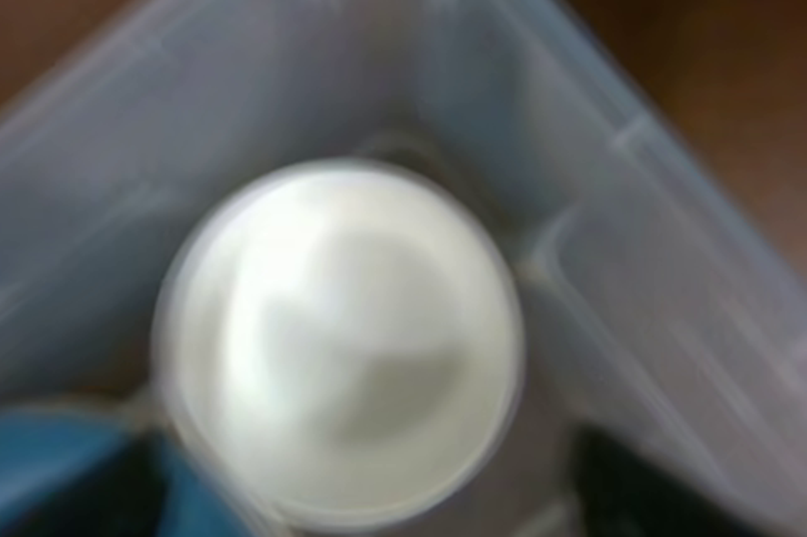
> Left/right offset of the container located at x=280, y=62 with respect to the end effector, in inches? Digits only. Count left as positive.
1.8
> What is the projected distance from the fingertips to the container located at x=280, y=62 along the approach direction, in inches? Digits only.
8.0
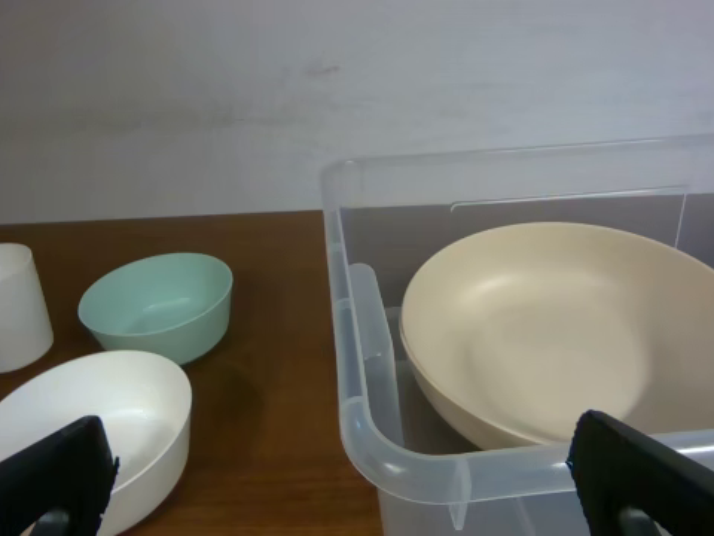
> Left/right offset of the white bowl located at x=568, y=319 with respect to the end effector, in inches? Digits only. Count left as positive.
-6.4
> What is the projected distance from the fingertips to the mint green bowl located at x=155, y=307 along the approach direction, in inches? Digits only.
11.9
